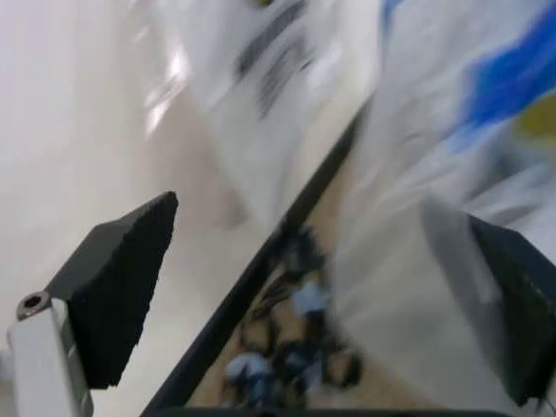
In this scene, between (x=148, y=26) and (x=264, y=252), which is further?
(x=264, y=252)

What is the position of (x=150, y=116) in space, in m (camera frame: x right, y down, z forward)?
(-0.112, -0.061, 0.273)

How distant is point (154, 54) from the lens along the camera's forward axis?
0.261 m

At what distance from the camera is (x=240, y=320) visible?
1.520ft

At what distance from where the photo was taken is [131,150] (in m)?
0.268

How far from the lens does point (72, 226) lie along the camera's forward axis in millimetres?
242

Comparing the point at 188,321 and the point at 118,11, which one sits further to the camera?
the point at 188,321

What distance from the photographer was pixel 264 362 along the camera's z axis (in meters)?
0.428

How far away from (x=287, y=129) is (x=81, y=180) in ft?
0.647

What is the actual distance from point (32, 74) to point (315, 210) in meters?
0.466

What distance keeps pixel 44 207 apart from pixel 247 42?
178 mm

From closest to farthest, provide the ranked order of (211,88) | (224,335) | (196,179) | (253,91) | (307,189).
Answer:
1. (211,88)
2. (253,91)
3. (196,179)
4. (224,335)
5. (307,189)

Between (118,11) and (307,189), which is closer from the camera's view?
(118,11)

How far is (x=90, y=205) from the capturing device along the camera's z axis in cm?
25.0

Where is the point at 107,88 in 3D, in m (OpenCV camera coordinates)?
(-0.133, -0.071, 0.240)

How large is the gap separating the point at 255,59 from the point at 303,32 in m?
0.139

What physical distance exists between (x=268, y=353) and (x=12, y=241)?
0.312m

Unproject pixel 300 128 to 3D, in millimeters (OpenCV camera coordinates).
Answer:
(26, -71, 369)

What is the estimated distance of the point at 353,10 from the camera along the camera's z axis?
1.816 ft

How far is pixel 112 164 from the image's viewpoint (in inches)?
10.14

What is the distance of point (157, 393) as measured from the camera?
1.193 ft

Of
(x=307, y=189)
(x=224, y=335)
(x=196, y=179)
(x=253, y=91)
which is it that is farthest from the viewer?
(x=307, y=189)

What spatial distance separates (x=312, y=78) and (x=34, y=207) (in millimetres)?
310
